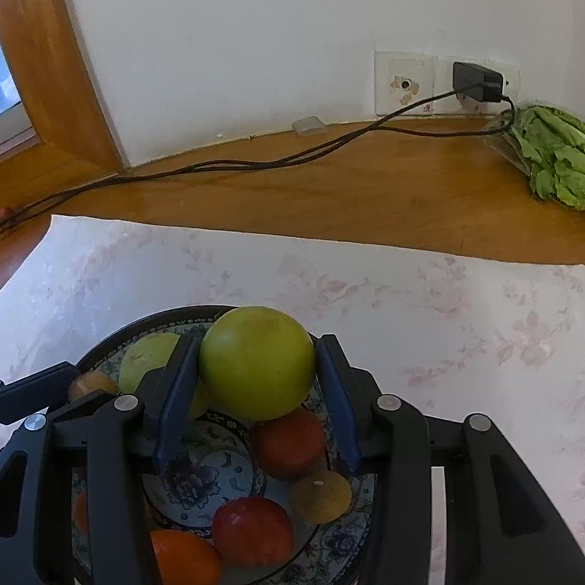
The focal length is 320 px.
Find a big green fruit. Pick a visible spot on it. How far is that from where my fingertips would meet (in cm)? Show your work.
Where the fingertips would meet: pixel (264, 351), depth ≈ 12.9 cm
Big green fruit: pixel (258, 362), depth ≈ 10.2 cm
Forward = object depth − fingertip depth = 10.2 − 12.9 = -2.7 cm
Right of the fingertips ≈ -0.2 cm
Down from the fingertips ≈ -0.4 cm
Distance = √(forward² + right² + down²) = √((-2.7)² + (-0.2)² + (-0.4)²) = 2.7 cm
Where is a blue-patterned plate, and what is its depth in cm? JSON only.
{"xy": [214, 469], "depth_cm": 12.4}
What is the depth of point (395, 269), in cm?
19.6
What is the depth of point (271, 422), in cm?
11.5
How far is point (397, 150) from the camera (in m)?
0.306
